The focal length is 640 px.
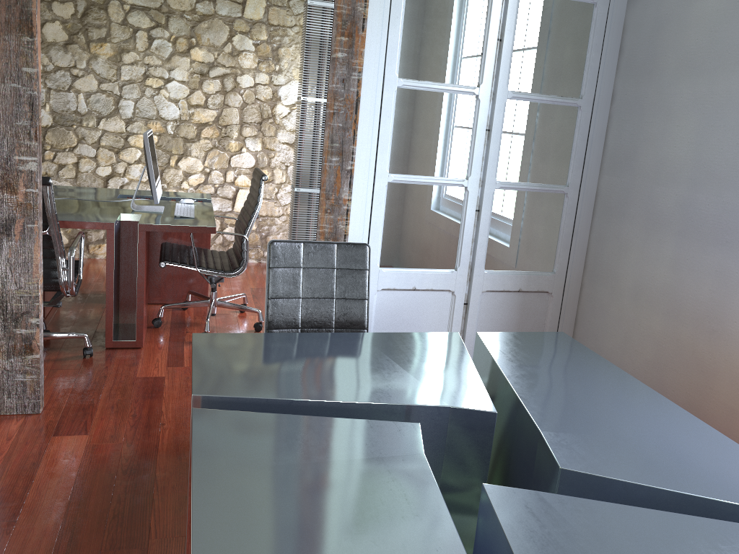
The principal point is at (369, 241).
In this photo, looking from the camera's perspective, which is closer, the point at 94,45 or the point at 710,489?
the point at 710,489

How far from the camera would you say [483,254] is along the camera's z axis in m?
3.17

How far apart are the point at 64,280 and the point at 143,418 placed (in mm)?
827

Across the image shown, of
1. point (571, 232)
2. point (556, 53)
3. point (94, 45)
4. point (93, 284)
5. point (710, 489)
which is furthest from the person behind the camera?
point (94, 45)

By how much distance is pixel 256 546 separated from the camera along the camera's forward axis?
1169 millimetres

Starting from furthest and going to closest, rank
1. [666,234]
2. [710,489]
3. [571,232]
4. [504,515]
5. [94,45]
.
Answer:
[94,45] > [571,232] > [666,234] > [710,489] > [504,515]

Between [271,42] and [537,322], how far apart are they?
3.50 meters

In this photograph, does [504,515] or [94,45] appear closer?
[504,515]

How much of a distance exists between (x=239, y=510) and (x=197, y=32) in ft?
15.8

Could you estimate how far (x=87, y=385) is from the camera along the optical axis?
10.4ft

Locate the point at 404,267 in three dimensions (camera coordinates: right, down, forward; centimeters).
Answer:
(17, 13, 309)

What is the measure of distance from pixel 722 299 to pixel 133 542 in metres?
2.30

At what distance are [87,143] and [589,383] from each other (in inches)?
182

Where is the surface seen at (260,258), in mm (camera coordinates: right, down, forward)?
(-1003, 160, 5901)

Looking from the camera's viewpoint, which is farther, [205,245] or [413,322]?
[205,245]

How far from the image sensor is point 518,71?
3021 mm

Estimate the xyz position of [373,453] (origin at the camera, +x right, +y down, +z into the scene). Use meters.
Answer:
(0.01, 0.51, 1.53)

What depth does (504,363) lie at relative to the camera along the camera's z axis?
218cm

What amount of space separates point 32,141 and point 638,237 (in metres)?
2.67

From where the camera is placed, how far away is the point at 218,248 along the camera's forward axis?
5.78 metres

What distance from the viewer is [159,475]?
8.15 feet

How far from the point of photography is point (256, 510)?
4.17ft

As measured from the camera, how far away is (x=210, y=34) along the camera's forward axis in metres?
5.37
